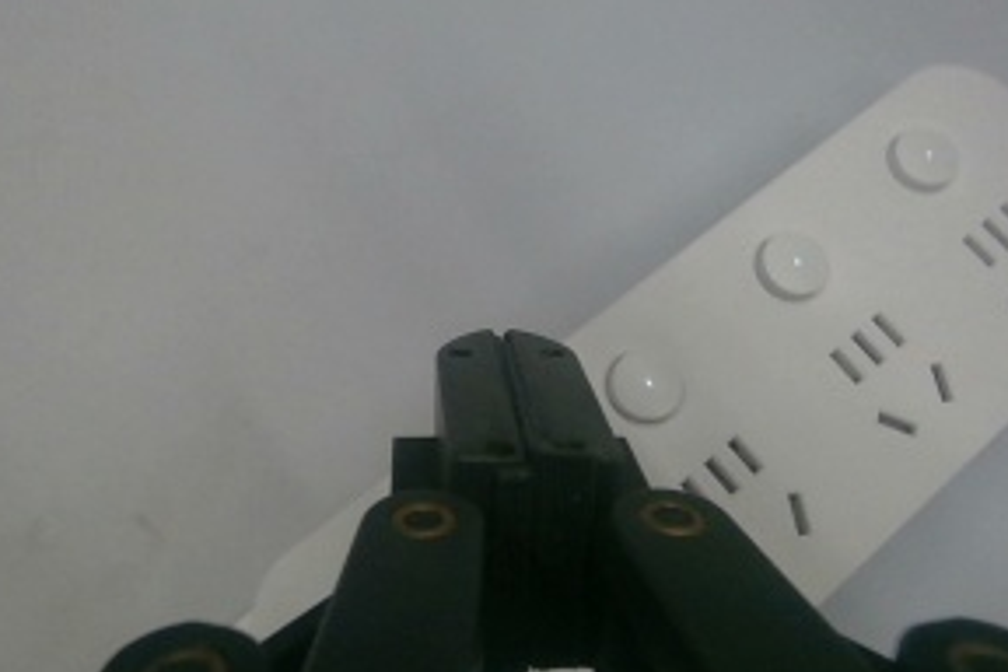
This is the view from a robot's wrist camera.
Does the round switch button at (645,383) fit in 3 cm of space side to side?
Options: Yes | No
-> Yes
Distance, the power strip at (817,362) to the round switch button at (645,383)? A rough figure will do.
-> 4 cm.
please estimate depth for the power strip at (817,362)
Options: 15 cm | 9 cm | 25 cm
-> 15 cm
